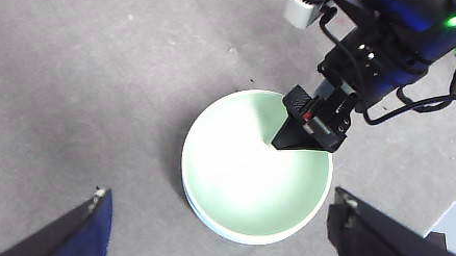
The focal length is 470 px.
<question>How far are the gripper fingertips from the pale green bowl at 252,192?</question>
<answer>Looks like 35.9 centimeters.</answer>
